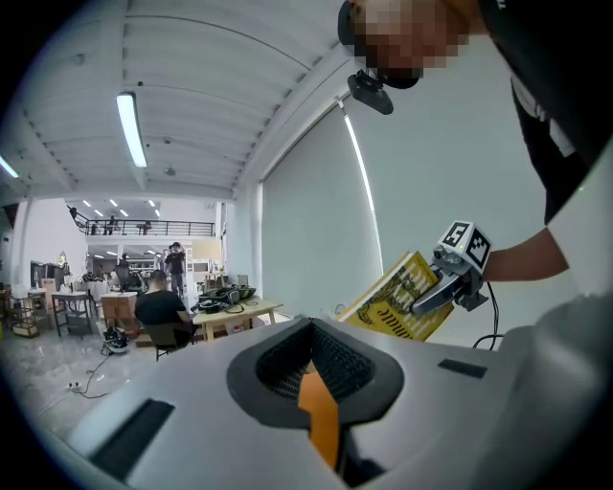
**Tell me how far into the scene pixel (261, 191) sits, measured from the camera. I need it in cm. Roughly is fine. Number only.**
224

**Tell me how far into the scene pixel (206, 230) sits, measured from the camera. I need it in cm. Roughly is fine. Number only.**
538

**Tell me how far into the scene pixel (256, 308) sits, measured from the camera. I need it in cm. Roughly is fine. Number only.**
121

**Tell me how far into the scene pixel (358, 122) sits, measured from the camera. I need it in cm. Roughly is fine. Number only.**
91

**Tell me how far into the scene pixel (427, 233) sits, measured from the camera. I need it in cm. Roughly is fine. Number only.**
64

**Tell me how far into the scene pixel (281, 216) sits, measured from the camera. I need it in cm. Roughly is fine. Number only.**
175

